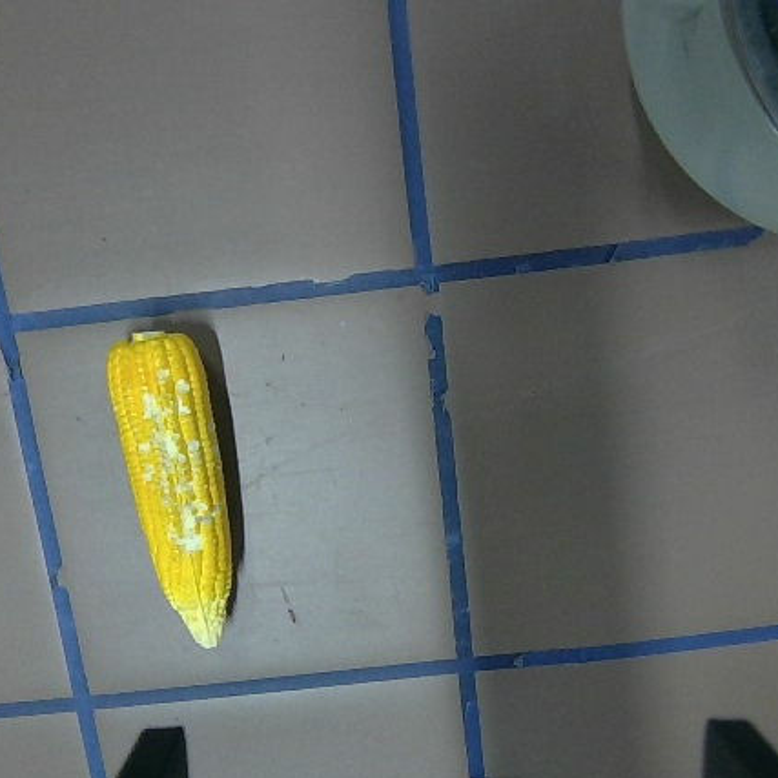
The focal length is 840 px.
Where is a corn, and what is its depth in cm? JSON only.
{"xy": [159, 392], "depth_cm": 43.3}
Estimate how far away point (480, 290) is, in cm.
46.5
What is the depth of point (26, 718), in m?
0.530
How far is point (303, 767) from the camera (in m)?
0.537
